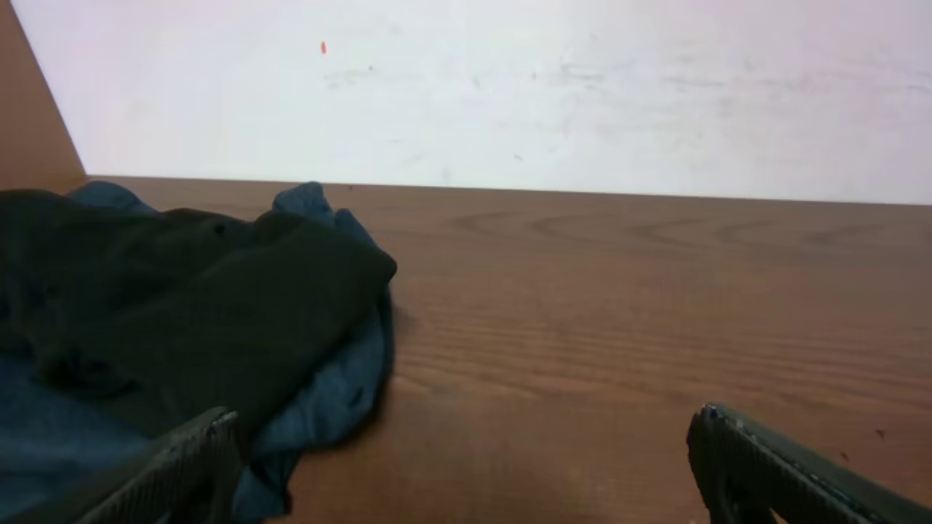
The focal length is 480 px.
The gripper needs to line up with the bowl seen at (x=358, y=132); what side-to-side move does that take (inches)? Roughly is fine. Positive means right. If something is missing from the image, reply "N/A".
N/A
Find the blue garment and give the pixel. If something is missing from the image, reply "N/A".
(x=342, y=393)
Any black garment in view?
Yes.
